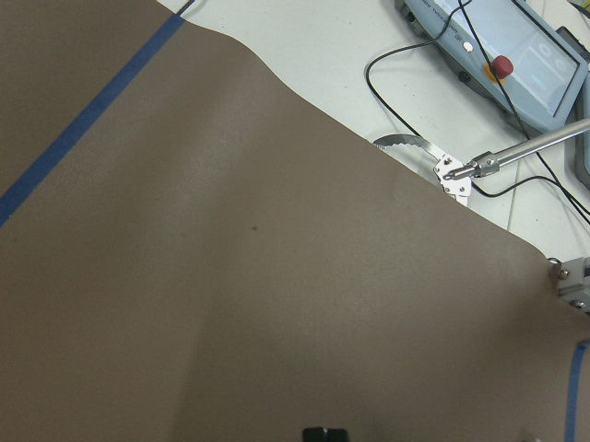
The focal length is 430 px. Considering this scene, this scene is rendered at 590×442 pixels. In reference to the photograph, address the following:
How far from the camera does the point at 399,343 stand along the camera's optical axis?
0.285 meters

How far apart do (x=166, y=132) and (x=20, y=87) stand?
84 mm

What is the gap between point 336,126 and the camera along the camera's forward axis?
0.331 meters

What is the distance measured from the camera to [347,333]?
273 millimetres

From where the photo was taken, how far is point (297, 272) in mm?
274

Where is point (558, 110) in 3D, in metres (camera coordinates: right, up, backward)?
(0.368, 0.159, -0.599)

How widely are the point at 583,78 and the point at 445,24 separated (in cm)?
26.9

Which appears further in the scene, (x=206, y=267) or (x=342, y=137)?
(x=342, y=137)

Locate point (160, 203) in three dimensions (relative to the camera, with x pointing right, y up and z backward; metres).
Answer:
(-0.080, 0.012, -0.255)

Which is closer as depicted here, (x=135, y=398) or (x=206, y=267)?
(x=135, y=398)

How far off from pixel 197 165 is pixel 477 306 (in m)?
0.228

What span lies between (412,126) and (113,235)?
0.391 meters

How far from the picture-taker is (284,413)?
0.788ft

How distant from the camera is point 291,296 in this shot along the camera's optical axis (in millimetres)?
267

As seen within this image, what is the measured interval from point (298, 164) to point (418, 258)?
0.112 m

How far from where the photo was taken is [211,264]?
0.254m

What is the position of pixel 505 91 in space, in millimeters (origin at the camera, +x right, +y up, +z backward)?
(276, 174, -563)

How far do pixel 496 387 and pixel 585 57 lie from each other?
25.14 inches

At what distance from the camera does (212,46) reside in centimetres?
30.9

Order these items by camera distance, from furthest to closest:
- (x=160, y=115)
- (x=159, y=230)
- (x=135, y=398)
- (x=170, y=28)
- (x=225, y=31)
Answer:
(x=225, y=31), (x=170, y=28), (x=160, y=115), (x=159, y=230), (x=135, y=398)

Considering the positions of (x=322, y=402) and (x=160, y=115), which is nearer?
(x=322, y=402)

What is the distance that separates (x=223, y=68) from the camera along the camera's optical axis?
307 mm

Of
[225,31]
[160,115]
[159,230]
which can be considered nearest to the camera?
[159,230]
